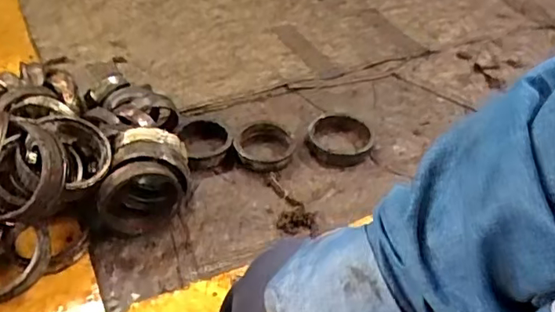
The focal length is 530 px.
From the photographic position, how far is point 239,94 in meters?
1.202

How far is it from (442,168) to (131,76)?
3.464 feet

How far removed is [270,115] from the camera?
1.156m

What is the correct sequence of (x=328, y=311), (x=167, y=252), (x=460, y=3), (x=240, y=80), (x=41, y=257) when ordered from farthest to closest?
(x=460, y=3) → (x=240, y=80) → (x=167, y=252) → (x=41, y=257) → (x=328, y=311)

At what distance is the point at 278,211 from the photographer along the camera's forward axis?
3.389 ft

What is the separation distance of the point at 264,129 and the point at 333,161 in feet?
0.532

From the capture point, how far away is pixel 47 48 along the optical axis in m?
1.311

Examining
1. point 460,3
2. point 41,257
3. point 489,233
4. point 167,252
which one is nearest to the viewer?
point 489,233

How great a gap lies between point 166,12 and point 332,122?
1.806 feet

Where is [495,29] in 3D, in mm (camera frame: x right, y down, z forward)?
(536, -312, 1316)

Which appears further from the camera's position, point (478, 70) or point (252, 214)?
point (478, 70)

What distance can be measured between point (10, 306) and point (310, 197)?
55.3 centimetres

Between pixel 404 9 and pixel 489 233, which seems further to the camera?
pixel 404 9

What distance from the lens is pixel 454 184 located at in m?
0.307

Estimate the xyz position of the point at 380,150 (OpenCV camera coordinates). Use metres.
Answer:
(0.217, -0.011, 1.123)

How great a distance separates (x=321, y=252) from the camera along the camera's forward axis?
14.24 inches

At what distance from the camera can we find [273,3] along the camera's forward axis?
4.328ft

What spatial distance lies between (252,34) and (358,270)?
3.420ft

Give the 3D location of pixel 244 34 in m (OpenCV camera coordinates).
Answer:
(-0.079, -0.294, 1.295)

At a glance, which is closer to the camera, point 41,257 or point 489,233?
point 489,233

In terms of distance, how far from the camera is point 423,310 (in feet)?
1.031

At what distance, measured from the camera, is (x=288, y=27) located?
4.280ft

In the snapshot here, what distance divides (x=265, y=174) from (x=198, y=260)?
0.221 metres
